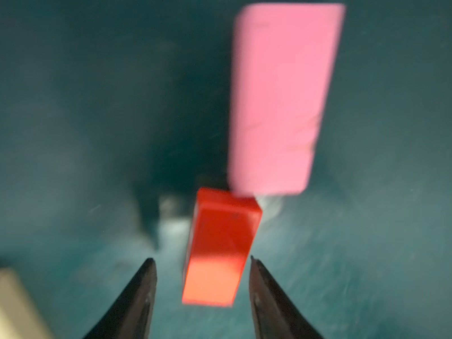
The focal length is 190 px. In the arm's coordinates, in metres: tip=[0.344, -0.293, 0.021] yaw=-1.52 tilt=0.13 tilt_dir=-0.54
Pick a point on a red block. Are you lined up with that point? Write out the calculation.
Red block: at (226, 215)
Where the gripper would land: (203, 272)
Gap right in the picture ~ 0.009 m
Gap up in the picture ~ 0.037 m
Picture right, in the arm's axes = (cos(yaw), sin(yaw)) = (cos(-1.52), sin(-1.52)) = (0.051, -0.999)
Picture up, in the arm's axes = (-sin(yaw), cos(yaw)) = (0.999, 0.051)
Move = gap right * picture right + gap up * picture up = 0.009 * (0.051, -0.999) + 0.037 * (0.999, 0.051) = (0.037, -0.007) m
New position = tip + move = (0.344, -0.293) + (0.037, -0.007) = (0.381, -0.300) m
Length of the move = sqrt(0.037**2 + (-0.007)**2) = 0.038 m
Lined up (within 0.02 m)? 0.038 >= 0.02, so no
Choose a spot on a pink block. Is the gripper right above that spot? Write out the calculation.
Pink block: at (285, 36)
Where the gripper would land: (203, 272)
Gap right in the picture ~ 0.025 m
Gap up in the picture ~ 0.095 m
Picture right, in the arm's axes = (cos(yaw), sin(yaw)) = (cos(-1.52), sin(-1.52)) = (0.051, -0.999)
Picture up, in the arm's axes = (-sin(yaw), cos(yaw)) = (0.999, 0.051)
Move = gap right * picture right + gap up * picture up = 0.025 * (0.051, -0.999) + 0.095 * (0.999, 0.051) = (0.096, -0.020) m
New position = tip + move = (0.344, -0.293) + (0.096, -0.020) = (0.440, -0.313) m
Length of the move = sqrt(0.096**2 + (-0.020)**2) = 0.098 m
Lined up (within 0.02 m)? 0.098 >= 0.02, so no
